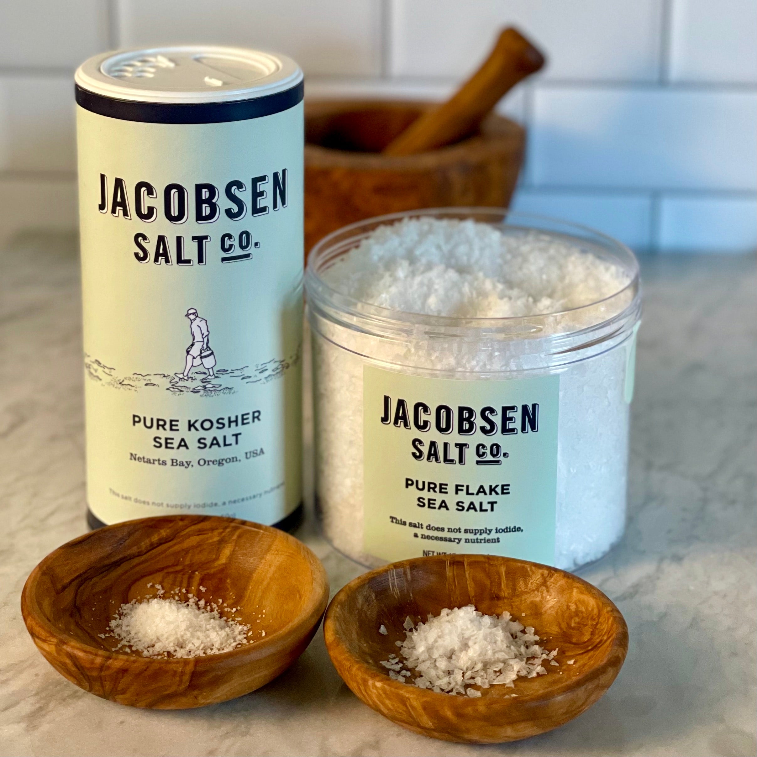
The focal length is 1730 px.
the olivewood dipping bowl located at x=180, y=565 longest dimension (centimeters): 10.5
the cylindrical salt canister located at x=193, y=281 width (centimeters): 7.7
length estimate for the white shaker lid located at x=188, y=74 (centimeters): 7.9
